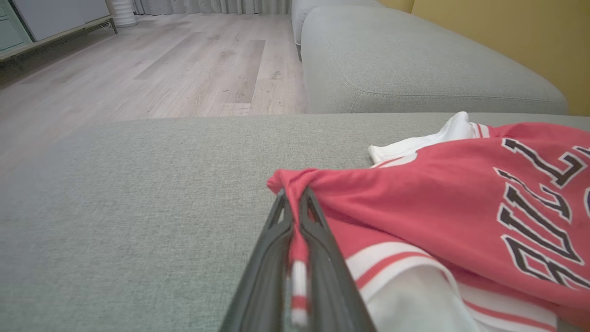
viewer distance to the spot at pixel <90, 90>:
46.9 inches
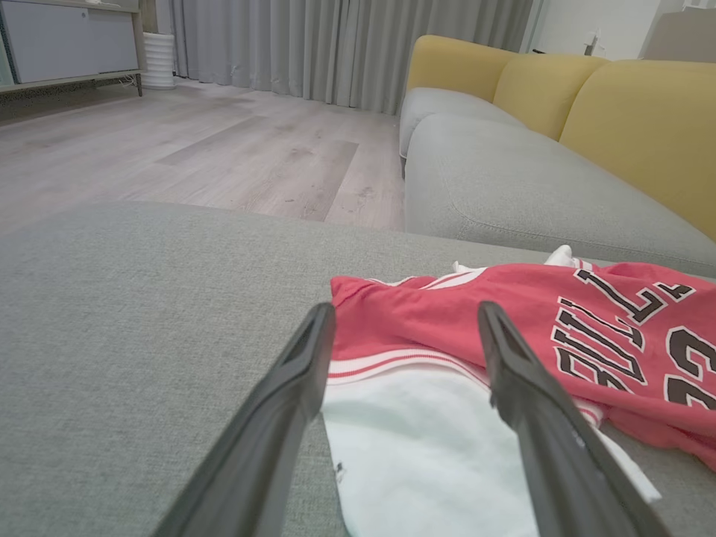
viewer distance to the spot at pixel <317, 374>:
3.3 inches
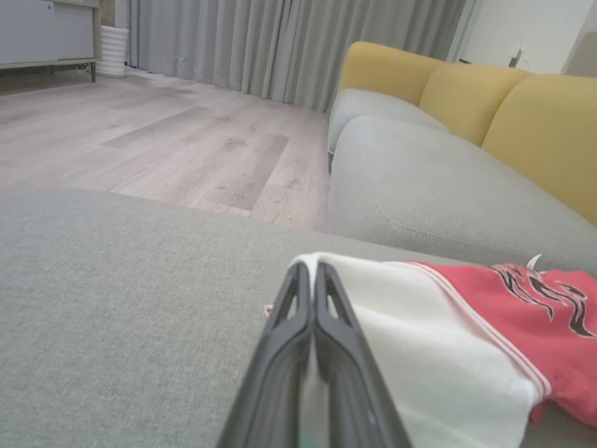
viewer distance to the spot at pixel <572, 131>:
38.9 inches
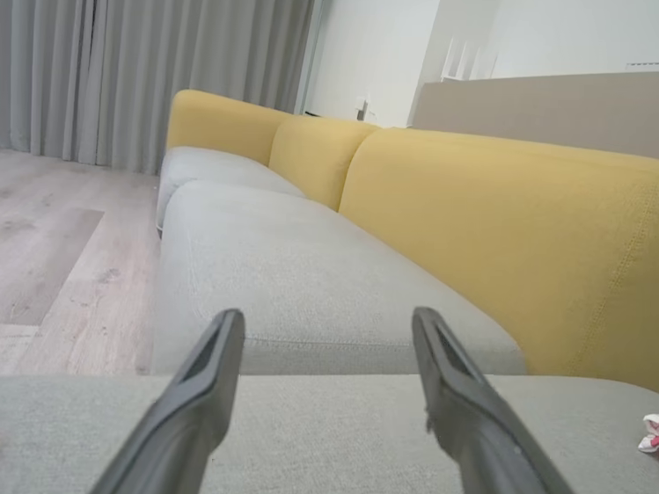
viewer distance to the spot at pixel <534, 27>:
66.6 inches
